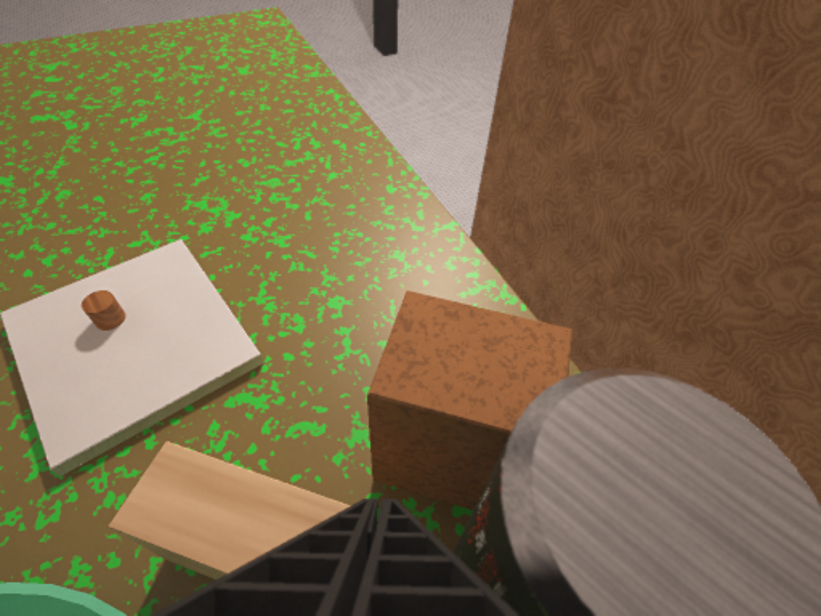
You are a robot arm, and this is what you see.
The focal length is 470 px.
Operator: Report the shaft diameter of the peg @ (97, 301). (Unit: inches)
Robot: About 0.6 in
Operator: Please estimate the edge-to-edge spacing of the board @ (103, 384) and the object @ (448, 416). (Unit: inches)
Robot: About 2.8 in
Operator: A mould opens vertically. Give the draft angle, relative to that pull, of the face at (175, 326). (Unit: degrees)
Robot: About 90 degrees
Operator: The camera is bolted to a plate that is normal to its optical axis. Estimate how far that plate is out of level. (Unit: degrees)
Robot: About 39 degrees
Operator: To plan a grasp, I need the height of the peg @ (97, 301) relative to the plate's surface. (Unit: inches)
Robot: About 0.6 in
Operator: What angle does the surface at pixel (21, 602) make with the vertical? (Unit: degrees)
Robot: About 31 degrees
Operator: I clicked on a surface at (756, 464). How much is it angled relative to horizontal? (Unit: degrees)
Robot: About 0 degrees
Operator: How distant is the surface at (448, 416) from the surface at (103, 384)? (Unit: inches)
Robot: About 6.9 in
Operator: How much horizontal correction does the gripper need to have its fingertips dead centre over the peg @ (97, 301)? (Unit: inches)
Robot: About 7.2 in
